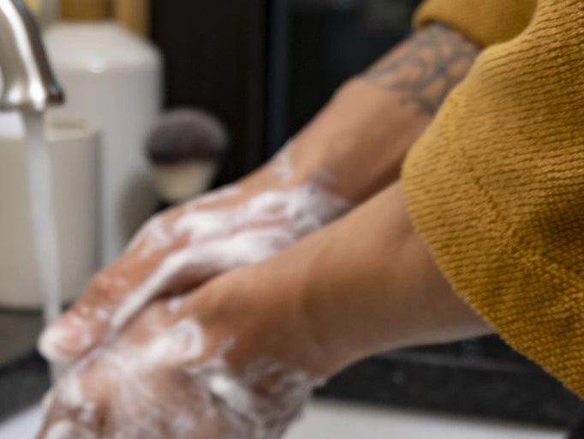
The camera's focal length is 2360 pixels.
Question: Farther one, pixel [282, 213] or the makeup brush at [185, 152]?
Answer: The makeup brush at [185, 152].

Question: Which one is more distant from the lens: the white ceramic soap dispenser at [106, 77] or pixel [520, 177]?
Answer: The white ceramic soap dispenser at [106, 77].

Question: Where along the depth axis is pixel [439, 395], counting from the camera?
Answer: 1.19 m.

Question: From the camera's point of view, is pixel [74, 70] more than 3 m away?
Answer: No.

